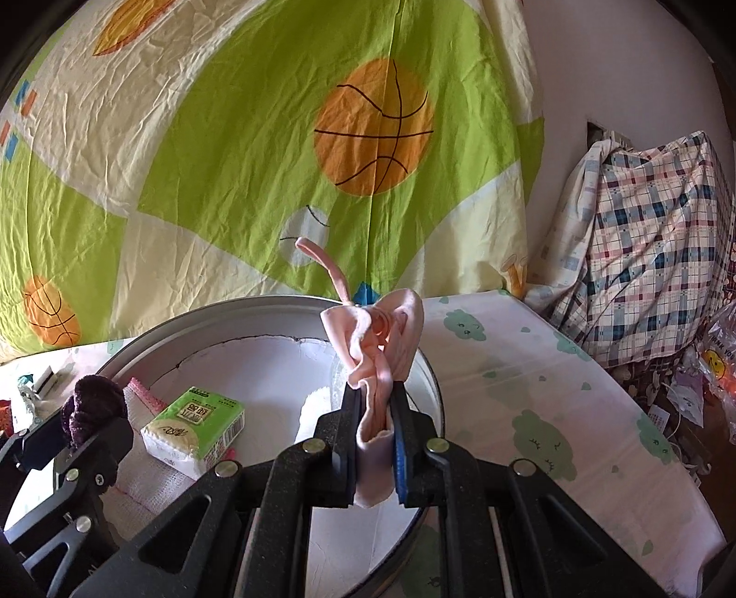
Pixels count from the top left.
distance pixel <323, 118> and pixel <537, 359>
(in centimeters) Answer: Straight line: 33.5 centimeters.
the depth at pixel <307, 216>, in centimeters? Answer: 30.4 centimeters or so.
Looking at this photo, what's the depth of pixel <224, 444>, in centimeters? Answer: About 15.2 centimeters from the camera.
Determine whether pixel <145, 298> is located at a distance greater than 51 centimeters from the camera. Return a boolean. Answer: False
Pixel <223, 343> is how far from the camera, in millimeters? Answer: Approximately 262 millimeters.
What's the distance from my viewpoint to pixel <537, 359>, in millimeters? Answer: Maybe 248 millimeters.
